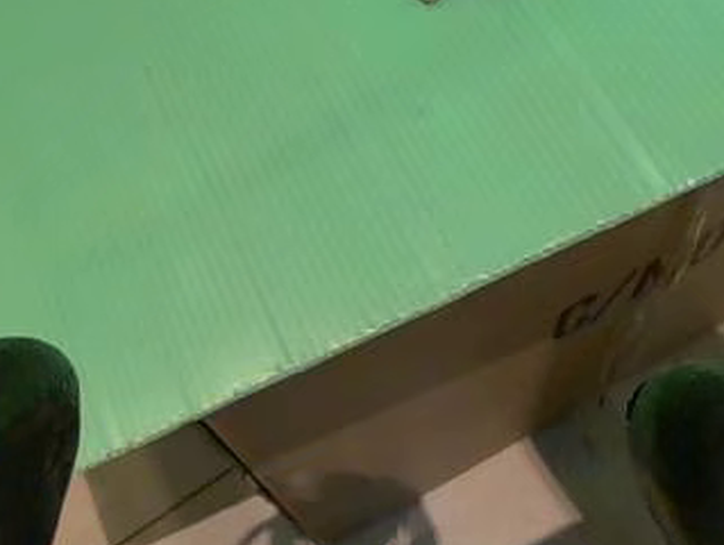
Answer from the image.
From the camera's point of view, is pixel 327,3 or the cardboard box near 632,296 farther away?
the cardboard box near 632,296

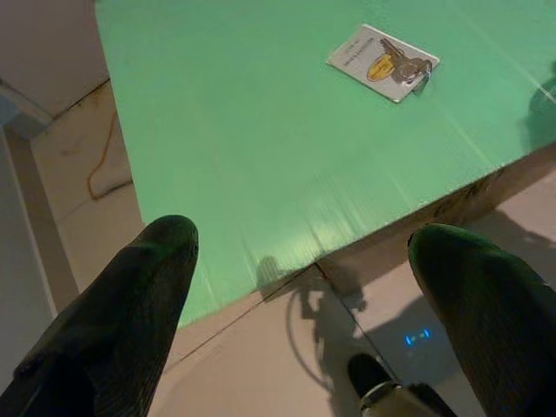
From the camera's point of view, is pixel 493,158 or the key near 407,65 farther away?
the key near 407,65

